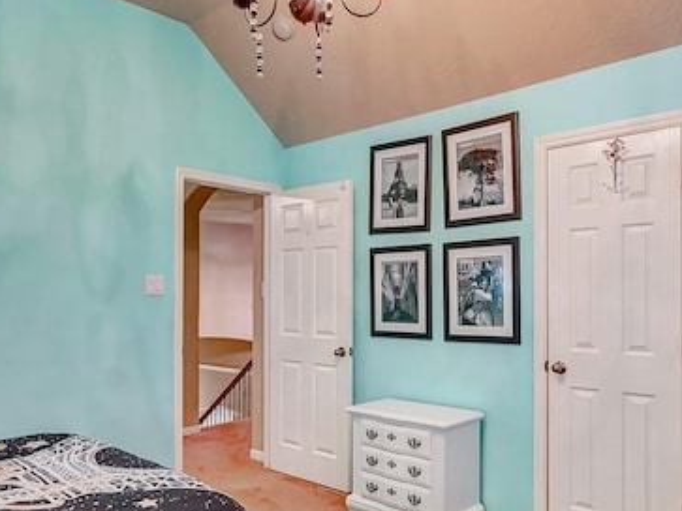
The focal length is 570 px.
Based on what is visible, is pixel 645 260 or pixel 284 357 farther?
pixel 284 357

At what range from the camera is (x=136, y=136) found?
11.1 ft

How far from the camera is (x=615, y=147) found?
9.07 ft

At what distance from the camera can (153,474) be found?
1.88 metres

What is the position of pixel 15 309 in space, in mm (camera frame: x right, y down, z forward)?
(-1640, 276, 2827)

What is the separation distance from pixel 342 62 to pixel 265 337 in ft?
6.61

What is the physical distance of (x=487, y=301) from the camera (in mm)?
3156

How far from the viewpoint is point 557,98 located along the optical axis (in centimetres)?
298

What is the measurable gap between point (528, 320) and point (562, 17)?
146 centimetres

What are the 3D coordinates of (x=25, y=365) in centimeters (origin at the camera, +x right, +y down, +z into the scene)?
(-161, 57, 284)

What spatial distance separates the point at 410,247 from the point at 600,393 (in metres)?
1.36

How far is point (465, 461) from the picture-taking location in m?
2.98

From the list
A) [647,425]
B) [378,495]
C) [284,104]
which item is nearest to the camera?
[647,425]

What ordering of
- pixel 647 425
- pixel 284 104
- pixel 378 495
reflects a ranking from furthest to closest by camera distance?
1. pixel 284 104
2. pixel 378 495
3. pixel 647 425

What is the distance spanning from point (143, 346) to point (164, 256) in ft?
1.83

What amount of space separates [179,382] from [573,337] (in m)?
2.29

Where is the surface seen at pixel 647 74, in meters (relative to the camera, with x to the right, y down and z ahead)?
(1.42, -0.83, 2.70)

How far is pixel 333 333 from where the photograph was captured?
3.81 m

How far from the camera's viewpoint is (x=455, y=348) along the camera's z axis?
329cm

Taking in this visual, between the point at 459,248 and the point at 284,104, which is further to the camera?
the point at 284,104

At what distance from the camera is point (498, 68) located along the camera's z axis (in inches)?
121

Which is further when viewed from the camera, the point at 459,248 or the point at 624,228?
the point at 459,248

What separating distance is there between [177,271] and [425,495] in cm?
196
